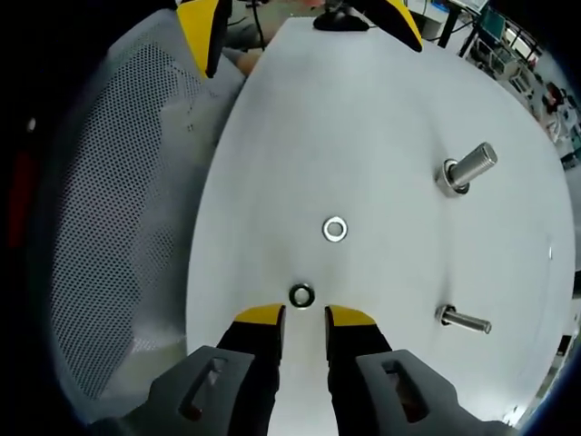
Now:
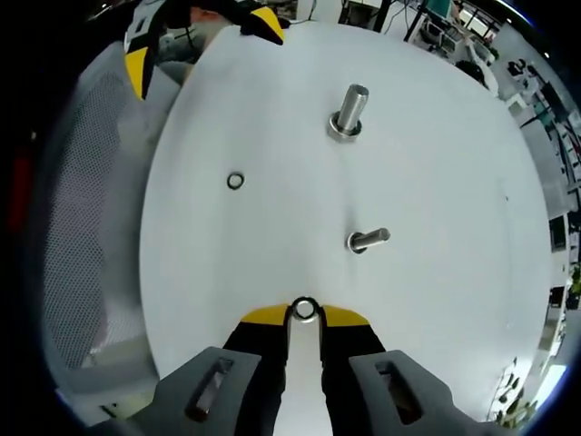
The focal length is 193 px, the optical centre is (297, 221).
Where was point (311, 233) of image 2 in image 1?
[408, 303]
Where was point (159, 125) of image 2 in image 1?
[217, 122]
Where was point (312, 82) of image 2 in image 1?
[412, 107]
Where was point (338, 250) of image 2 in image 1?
[426, 320]
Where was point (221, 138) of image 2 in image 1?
[312, 161]
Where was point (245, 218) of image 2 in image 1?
[341, 279]
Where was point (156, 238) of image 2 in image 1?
[212, 280]
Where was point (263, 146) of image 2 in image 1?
[368, 186]
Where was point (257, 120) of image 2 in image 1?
[358, 146]
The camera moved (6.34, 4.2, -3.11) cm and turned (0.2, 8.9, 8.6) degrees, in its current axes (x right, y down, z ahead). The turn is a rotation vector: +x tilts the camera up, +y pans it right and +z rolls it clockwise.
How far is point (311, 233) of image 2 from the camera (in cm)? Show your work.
Match in image 1: (408, 303)
Lens distortion: too large to triangulate
Depth by eye ≈ 16.8 cm
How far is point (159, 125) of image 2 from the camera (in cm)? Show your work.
Match in image 1: (217, 122)
Lens distortion: too large to triangulate
Depth by eye ≈ 19.1 cm
